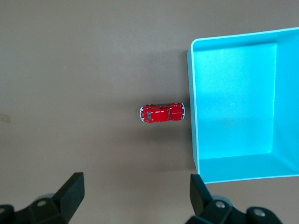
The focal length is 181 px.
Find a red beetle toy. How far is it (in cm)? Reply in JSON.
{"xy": [162, 113], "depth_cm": 44.0}
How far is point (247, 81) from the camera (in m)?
0.46
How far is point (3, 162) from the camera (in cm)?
52.4
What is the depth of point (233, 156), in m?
0.51
